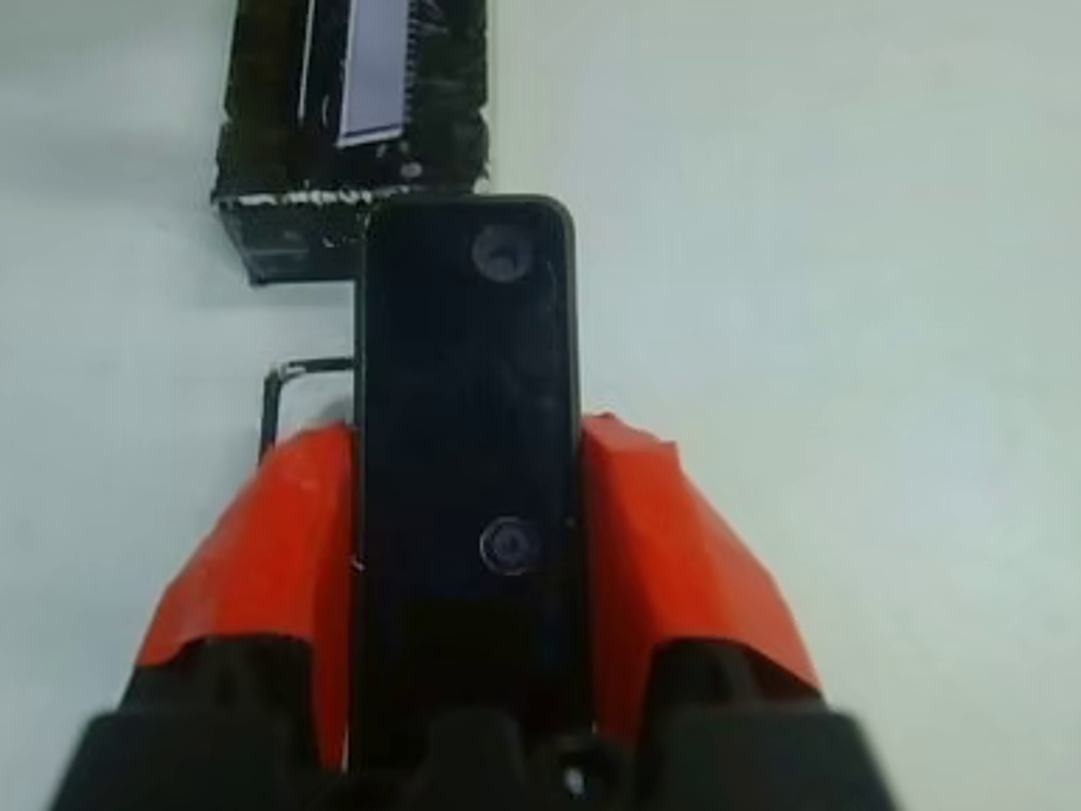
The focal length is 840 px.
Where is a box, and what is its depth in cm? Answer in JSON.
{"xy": [357, 54], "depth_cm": 17.1}
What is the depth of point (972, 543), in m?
0.15
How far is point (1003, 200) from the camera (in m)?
0.17
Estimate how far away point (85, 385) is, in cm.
17.5
